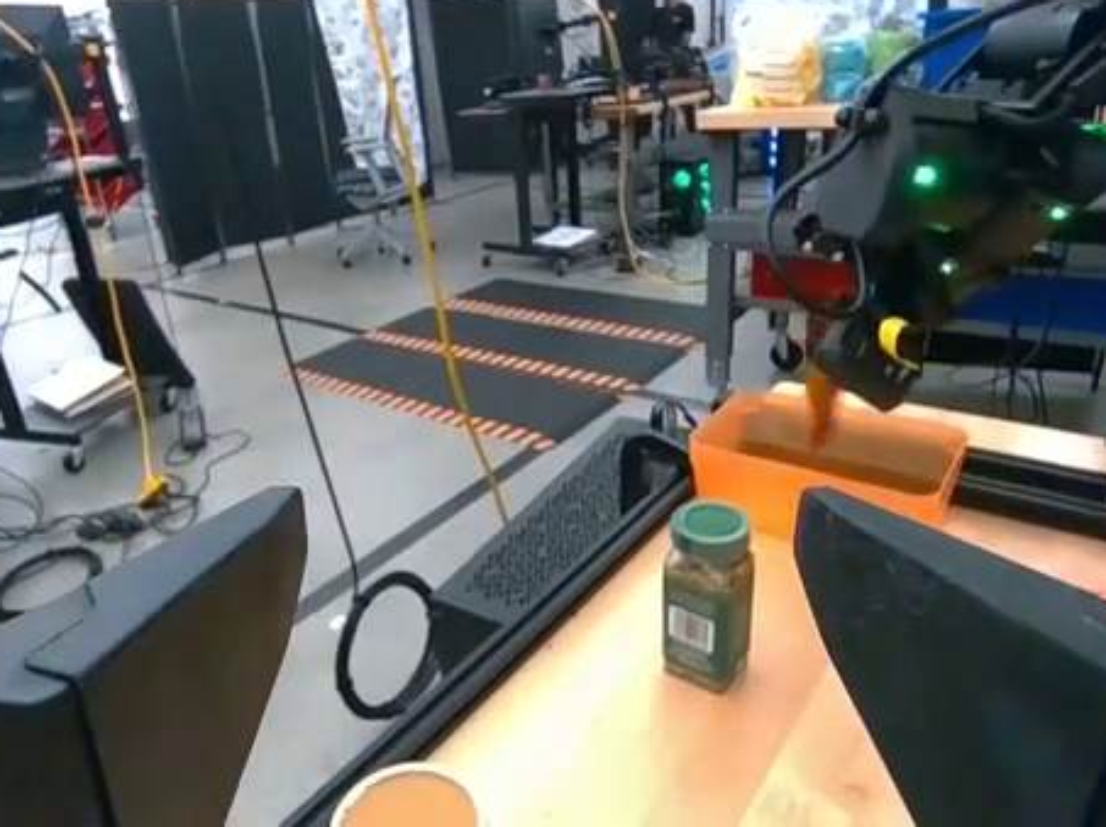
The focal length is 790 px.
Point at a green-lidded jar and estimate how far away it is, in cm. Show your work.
Location: (709, 567)
Endpoints: (705, 686), (712, 501)
Span in the image = sqrt((712 - 705)^2 + (686 - 501)^2) = 185 px
Physical span: about 11.3 cm
Distance from the camera = focal length * physical span / span in the image = 790 * 11.3 / 185 = 48.3 cm
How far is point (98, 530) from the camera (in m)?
2.33
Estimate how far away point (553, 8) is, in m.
4.40
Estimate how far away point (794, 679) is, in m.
0.48
